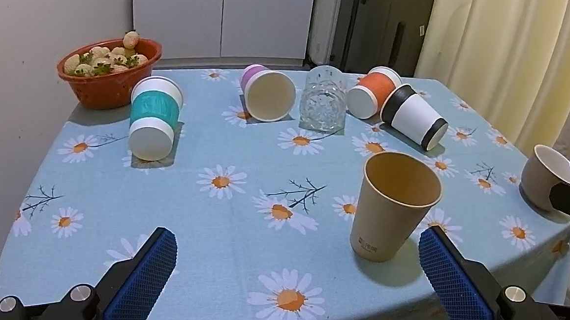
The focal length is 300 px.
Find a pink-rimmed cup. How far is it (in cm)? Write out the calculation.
Pixel: (268, 97)
Endpoints: (256, 119), (275, 70)
Size in pixels = √((275 - 256)² + (119 - 70)²) = 53 px
True size ≈ 7.5 cm
Distance = focal length · true size / size in pixels = 300 · 7.5 / 53 = 42.5 cm
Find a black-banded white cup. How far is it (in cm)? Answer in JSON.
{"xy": [416, 120], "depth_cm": 43.0}
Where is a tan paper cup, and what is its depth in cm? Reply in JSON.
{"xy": [391, 205], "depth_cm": 21.7}
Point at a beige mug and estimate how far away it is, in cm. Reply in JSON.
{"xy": [545, 179], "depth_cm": 33.0}
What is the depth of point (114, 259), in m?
0.223
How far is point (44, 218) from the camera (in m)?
0.231
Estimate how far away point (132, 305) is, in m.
0.071
